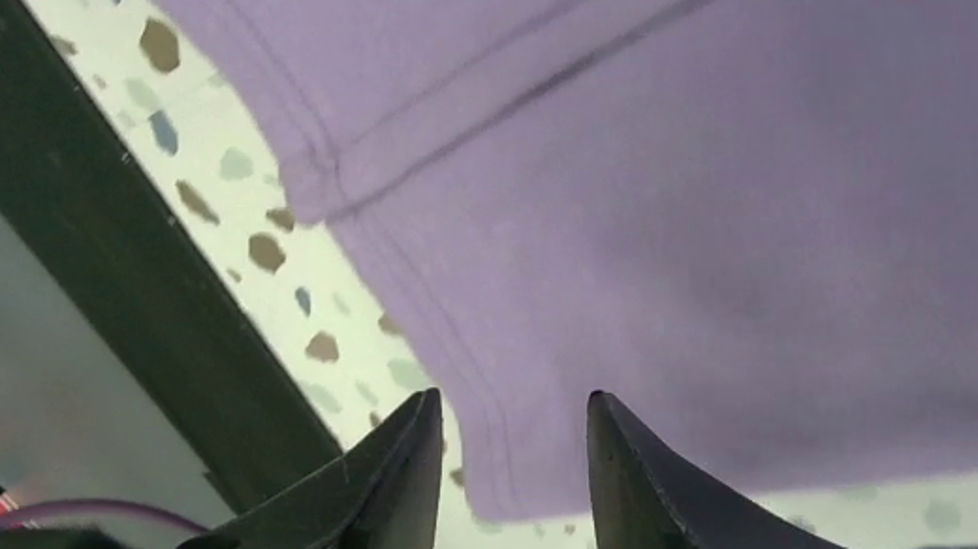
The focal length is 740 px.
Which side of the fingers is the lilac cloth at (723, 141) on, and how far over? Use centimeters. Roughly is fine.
right: 4 cm

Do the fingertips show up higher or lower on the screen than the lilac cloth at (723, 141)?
lower

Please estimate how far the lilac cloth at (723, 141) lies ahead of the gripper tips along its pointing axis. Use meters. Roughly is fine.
0.04 m

